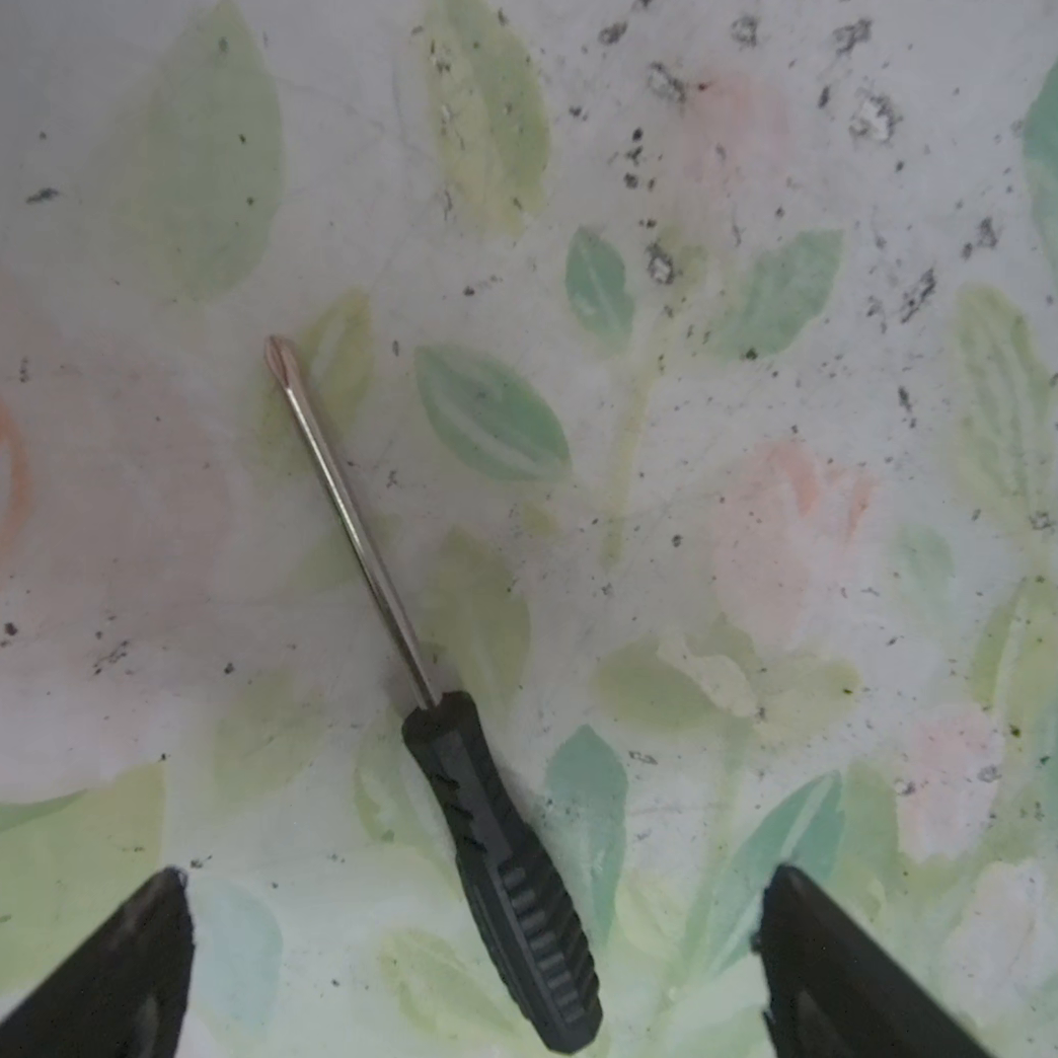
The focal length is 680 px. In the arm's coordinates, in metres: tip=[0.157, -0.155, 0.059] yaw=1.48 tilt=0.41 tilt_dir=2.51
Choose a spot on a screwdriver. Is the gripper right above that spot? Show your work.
Screwdriver: pixel (515, 891)
Where the gripper would land: (433, 787)
Error right in the image ≈ 0.016 m
Error up in the image ≈ -0.021 m
Image right, in the arm's axes = (cos(yaw), sin(yaw)) = (cos(1.48), sin(1.48)) = (0.091, 0.996)
Image up, in the arm's axes = (-sin(yaw), cos(yaw)) = (-0.996, 0.091)
Move = error right × image right + error up × image up = 0.016 × (0.091, 0.996) + (-0.021) × (-0.996, 0.091) = (0.022, 0.014) m
Goal = tip + move = (0.157, -0.155) + (0.022, 0.014) = (0.179, -0.141) m
Distance to move = √(0.022² + 0.014²) = 0.026 m
Lined up (within 0.02 m)? 0.026 ≥ 0.02, so no
